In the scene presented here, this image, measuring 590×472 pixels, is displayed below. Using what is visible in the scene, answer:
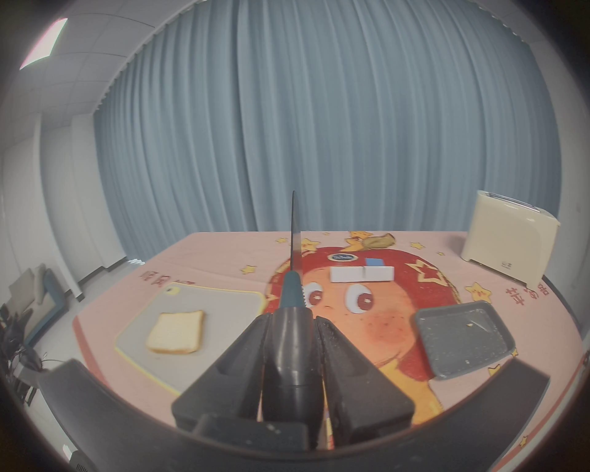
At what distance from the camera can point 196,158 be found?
101.5 cm

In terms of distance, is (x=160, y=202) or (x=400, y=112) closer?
(x=400, y=112)

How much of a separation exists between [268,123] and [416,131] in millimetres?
856

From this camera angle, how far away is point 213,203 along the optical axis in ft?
3.782

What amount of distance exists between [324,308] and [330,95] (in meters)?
1.019

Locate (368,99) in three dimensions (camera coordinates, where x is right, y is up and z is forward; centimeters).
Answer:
(40.1, 74.8, 65.9)

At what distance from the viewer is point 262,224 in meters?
1.072

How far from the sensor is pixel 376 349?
156 mm

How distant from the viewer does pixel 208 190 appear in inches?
43.84

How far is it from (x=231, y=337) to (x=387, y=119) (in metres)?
1.091

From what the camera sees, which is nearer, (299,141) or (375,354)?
(375,354)

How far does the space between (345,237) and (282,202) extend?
2.128ft

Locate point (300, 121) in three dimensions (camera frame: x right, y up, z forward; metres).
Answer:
(0.028, 0.670, 0.814)

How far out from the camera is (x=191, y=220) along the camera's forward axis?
4.167 ft

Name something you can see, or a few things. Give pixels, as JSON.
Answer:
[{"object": "toaster", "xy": [508, 237]}, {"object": "plate", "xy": [465, 339]}]

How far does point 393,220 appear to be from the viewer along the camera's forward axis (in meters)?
0.899

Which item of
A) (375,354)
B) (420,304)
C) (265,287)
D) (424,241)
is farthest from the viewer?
(424,241)

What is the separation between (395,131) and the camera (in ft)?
2.308
